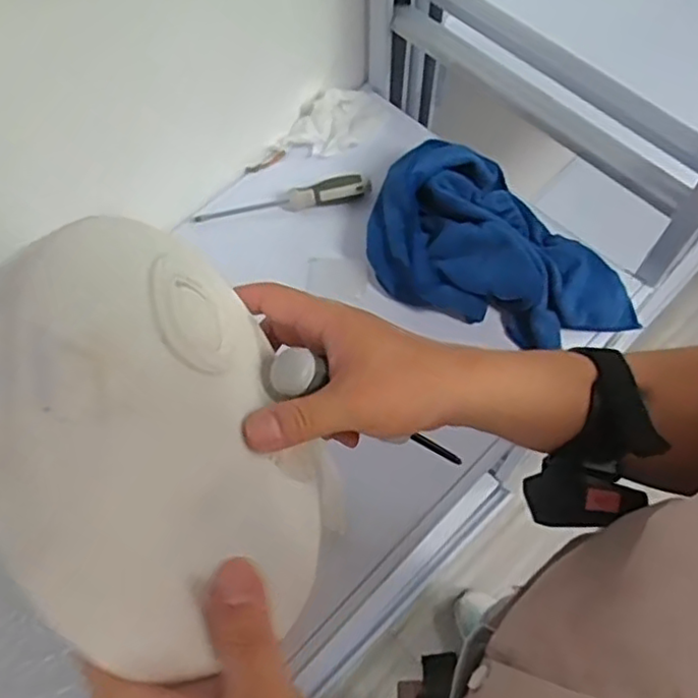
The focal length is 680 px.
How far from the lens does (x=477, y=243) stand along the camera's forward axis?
0.64 metres

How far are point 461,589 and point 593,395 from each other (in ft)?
3.90

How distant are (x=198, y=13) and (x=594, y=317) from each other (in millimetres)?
520

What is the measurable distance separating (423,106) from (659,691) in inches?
31.05

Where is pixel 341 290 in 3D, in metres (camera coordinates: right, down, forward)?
(-0.008, -0.060, 0.703)

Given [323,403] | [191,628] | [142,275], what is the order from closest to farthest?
[191,628] < [142,275] < [323,403]

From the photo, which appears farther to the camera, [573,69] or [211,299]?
[573,69]

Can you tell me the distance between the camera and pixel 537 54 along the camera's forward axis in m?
0.71

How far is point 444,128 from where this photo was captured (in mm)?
972

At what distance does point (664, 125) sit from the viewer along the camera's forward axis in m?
0.66

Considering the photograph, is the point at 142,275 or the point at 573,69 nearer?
the point at 142,275

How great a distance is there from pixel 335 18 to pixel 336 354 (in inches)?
20.90

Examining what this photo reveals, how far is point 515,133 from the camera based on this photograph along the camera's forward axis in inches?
35.75

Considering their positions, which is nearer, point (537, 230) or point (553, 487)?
point (553, 487)

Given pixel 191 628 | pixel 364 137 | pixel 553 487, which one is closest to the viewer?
pixel 191 628

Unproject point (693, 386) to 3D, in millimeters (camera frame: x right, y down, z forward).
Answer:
(212, 23, 422)

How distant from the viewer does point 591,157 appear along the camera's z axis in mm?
664

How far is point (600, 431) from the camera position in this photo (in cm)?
39.5

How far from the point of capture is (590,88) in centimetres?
69.0

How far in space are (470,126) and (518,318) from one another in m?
0.40

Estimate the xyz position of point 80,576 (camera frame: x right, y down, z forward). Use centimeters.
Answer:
(-8.9, 7.6, 22.8)

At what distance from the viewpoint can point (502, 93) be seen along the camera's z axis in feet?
2.30

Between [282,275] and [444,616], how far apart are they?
1026 mm
